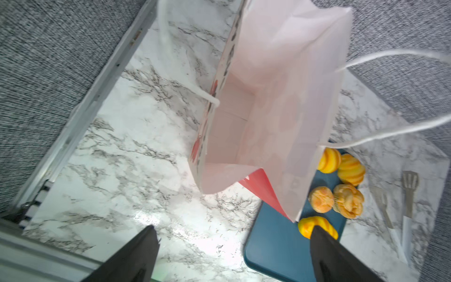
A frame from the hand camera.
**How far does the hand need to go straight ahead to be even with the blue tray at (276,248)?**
18.7 cm.

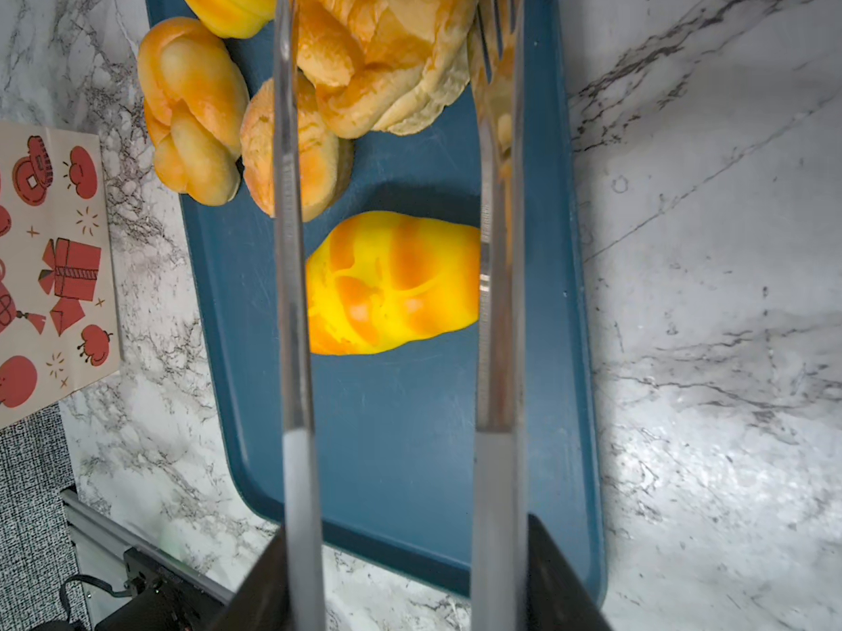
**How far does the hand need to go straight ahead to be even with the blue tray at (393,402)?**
13.4 cm.

